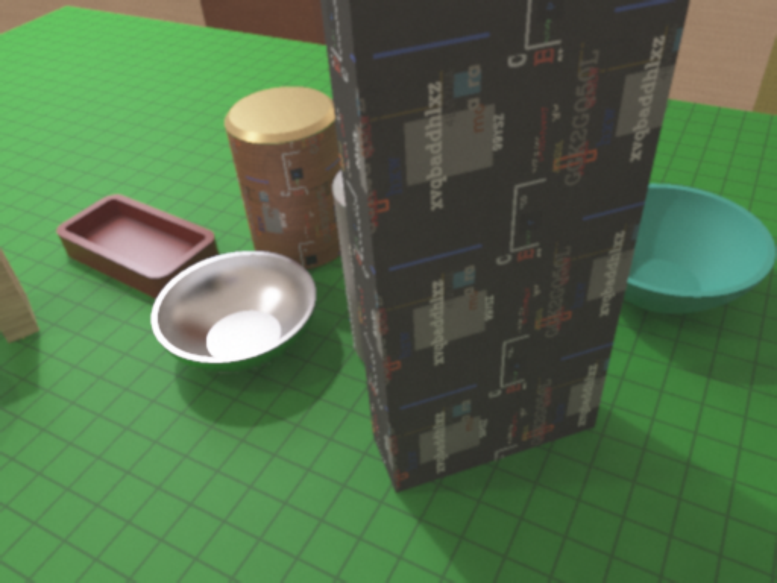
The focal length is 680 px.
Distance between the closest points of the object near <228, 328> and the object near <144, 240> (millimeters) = 22
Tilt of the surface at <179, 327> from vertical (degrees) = 47
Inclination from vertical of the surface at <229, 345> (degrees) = 90
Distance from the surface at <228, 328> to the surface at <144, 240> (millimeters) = 127
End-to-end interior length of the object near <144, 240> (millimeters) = 107
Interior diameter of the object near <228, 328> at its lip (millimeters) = 96
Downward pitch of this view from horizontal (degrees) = 41
